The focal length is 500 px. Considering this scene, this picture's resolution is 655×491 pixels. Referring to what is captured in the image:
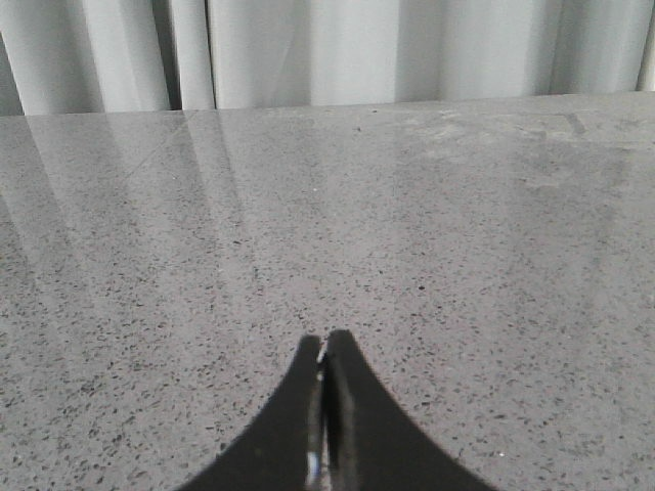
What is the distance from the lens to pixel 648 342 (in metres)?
0.231

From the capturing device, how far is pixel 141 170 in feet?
1.527

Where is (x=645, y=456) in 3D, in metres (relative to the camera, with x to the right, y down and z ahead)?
(0.113, 0.079, 0.179)

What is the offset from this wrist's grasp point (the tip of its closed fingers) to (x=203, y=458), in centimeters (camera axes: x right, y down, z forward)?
(-4.8, 5.1, 7.1)

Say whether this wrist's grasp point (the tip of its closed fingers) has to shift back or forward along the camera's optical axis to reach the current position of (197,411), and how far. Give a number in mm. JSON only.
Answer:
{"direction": "forward", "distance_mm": 91}

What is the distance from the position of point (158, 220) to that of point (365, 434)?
325 millimetres

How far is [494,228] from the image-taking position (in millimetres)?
334

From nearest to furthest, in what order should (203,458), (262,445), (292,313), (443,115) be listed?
(262,445)
(203,458)
(292,313)
(443,115)

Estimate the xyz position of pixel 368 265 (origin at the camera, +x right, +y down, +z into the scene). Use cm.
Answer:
(2.7, 1.9, 30.0)

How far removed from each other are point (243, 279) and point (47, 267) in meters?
0.128

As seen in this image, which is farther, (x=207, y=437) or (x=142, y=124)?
(x=142, y=124)

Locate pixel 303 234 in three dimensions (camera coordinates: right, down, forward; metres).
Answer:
(-0.014, 0.001, 0.340)

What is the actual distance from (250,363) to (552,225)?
22.0 cm

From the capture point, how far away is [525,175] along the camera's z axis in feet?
1.347

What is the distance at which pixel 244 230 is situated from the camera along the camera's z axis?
0.349 meters

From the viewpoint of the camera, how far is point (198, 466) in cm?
18.5

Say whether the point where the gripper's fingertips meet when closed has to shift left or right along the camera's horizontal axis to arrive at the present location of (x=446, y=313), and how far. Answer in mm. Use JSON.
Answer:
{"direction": "right", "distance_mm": 59}

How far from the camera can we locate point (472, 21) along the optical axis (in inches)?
23.66

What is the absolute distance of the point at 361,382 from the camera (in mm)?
89

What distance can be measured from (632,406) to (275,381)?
144mm

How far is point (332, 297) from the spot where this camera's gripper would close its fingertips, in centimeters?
15.7

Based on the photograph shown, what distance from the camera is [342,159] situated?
46.7 cm

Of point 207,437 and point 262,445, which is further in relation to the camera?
point 207,437

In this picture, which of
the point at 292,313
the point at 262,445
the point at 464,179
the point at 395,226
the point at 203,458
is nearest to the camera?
the point at 262,445

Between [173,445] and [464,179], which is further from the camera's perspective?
[464,179]

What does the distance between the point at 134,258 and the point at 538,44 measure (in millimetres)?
530

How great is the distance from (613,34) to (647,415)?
0.549 metres
